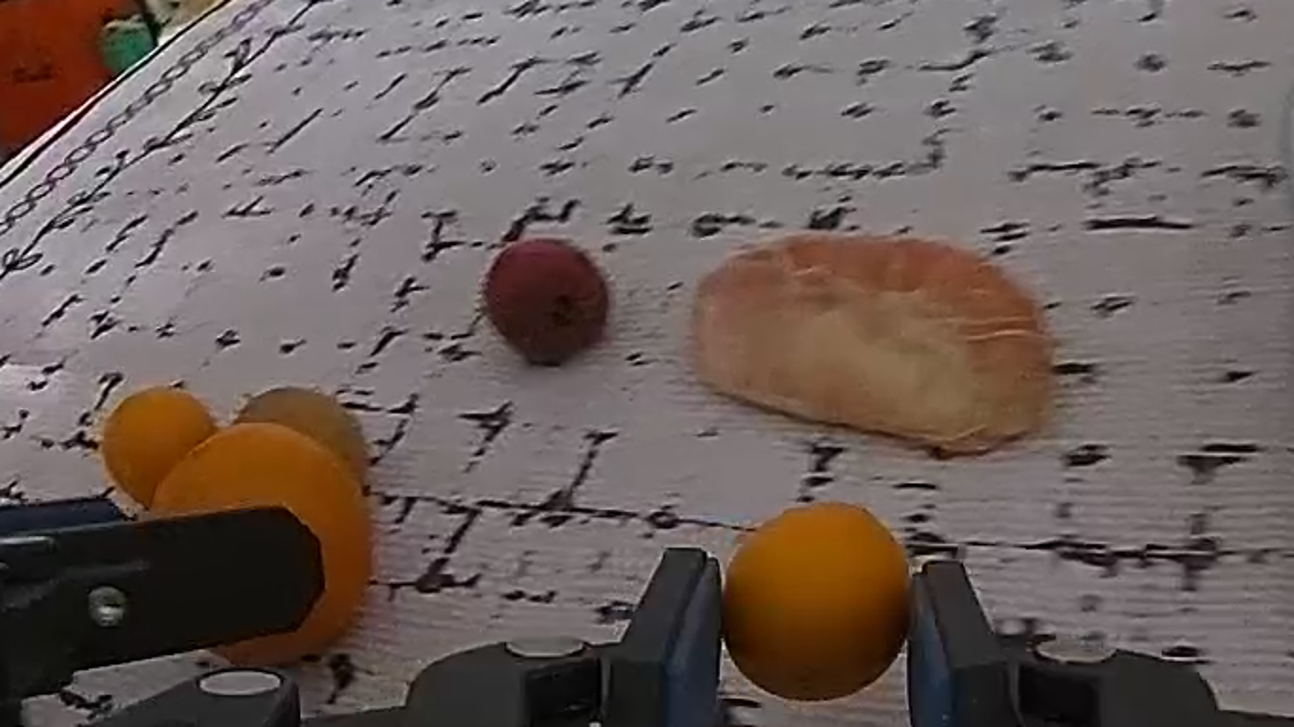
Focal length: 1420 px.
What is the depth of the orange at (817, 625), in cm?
14.5
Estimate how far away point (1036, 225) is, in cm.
28.0
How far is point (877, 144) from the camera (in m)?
0.32
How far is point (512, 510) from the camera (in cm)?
24.4
